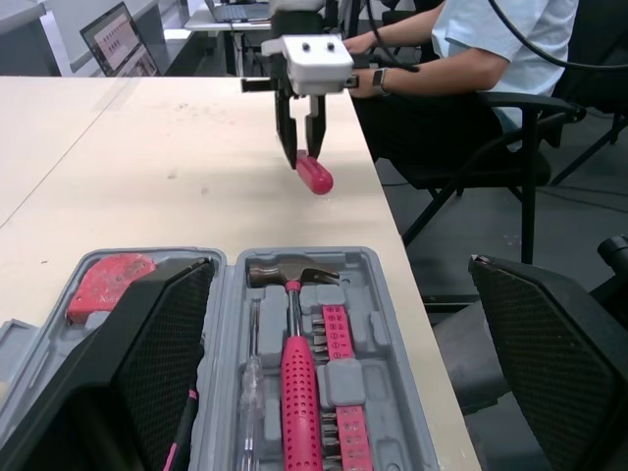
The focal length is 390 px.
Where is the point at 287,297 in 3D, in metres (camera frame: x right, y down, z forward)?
(-0.018, 0.046, 0.296)

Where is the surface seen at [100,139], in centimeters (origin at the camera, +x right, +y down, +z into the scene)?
(-28.5, -13.2, 51.9)

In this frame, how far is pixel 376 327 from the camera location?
0.273m

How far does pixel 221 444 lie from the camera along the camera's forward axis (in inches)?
8.28

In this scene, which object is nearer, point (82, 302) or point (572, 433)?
point (572, 433)

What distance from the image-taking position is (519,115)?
0.913 m

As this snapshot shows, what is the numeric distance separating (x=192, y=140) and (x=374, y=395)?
412 millimetres

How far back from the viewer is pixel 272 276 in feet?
1.018

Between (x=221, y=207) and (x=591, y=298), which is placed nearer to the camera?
(x=591, y=298)

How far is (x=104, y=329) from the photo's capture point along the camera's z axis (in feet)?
0.211

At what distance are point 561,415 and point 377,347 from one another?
19.8cm

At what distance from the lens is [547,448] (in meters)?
0.073

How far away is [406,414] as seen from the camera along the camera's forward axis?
0.748 feet

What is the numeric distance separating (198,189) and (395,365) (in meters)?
0.286

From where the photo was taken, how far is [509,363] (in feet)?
0.278

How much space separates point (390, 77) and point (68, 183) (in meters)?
0.678

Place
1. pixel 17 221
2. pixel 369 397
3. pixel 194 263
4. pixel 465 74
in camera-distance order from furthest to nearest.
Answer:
pixel 465 74 → pixel 17 221 → pixel 369 397 → pixel 194 263

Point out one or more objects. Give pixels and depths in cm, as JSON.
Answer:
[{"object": "seated person", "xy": [492, 49], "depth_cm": 79.5}]
